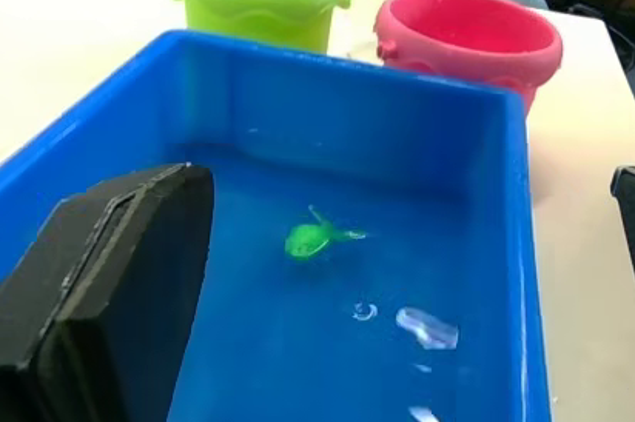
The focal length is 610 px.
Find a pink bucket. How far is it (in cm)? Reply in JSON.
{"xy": [472, 36], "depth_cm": 41.9}
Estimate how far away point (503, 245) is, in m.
0.219
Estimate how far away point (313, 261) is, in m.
0.287
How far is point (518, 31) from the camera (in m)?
0.397
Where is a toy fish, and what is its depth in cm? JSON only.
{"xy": [309, 239], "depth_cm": 29.2}
